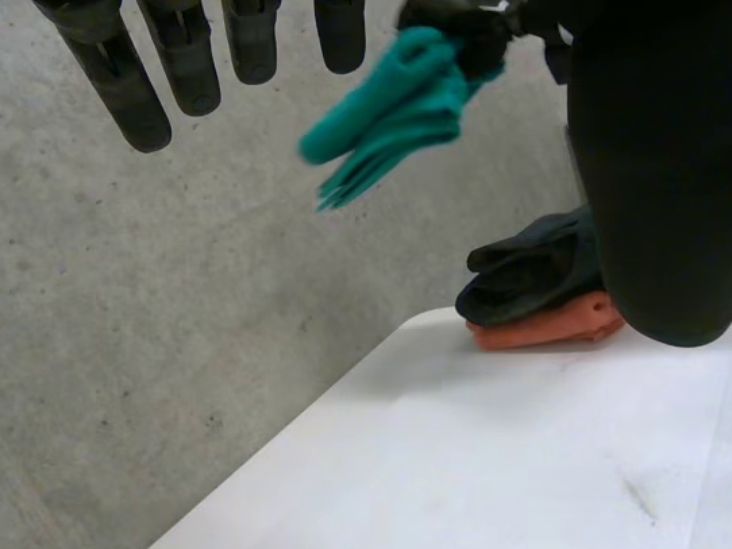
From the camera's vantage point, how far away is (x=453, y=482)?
1.545 feet

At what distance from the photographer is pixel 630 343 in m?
0.56

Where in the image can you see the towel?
(389, 108)

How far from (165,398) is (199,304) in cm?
13.0

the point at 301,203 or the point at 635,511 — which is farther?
the point at 301,203

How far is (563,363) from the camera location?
1.899 feet

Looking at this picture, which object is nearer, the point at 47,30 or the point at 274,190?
the point at 47,30

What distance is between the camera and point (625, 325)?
59.2 cm

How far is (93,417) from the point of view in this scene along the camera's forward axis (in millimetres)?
600

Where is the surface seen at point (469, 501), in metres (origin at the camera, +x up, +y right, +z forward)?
(-0.187, 0.085, 0.439)

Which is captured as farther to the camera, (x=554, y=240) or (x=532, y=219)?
(x=532, y=219)

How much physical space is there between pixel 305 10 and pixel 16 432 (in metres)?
0.81

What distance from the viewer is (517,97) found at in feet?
4.82

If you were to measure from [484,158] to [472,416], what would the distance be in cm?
86.3

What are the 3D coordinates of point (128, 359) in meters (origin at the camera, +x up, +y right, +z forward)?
(-0.103, -0.288, 0.638)

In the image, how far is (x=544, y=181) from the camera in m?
1.49

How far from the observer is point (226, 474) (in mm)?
698

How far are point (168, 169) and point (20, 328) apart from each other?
10.79 inches
